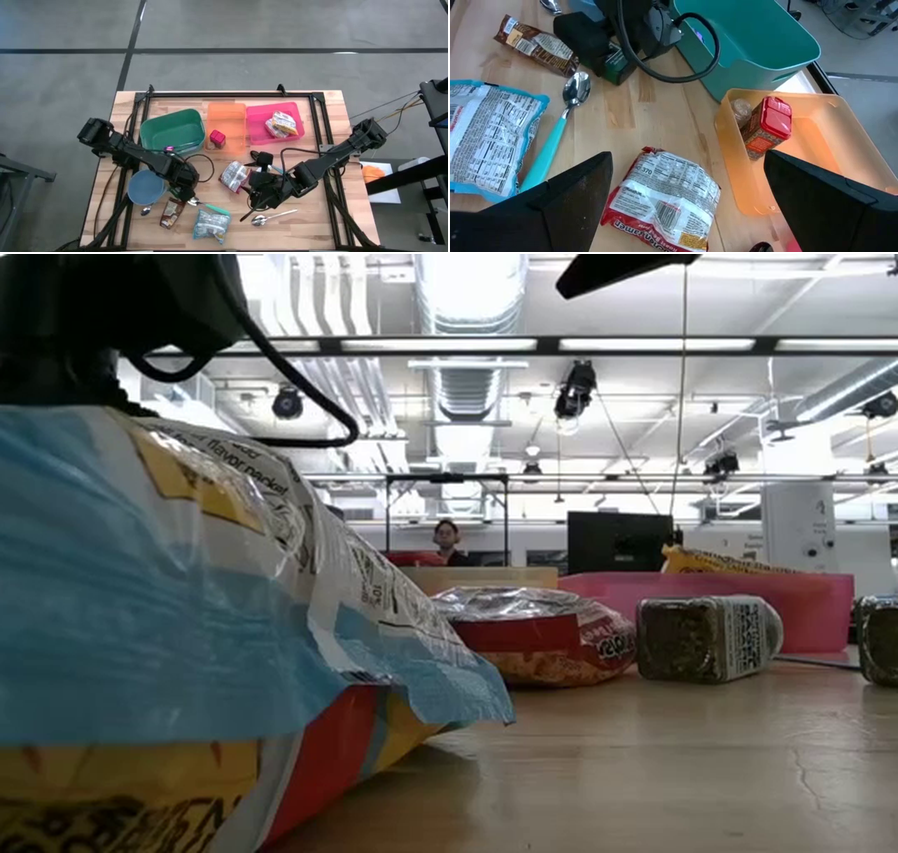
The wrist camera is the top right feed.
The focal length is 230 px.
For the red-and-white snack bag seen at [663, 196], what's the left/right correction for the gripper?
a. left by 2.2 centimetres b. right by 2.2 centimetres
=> a. left by 2.2 centimetres
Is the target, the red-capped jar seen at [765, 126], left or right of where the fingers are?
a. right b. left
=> a. right
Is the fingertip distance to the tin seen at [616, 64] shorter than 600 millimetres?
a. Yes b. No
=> a. Yes
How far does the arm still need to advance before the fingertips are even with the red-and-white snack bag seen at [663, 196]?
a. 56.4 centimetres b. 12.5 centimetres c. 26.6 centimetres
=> b. 12.5 centimetres
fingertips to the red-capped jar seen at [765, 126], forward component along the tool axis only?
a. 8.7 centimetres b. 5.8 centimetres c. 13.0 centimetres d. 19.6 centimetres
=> d. 19.6 centimetres
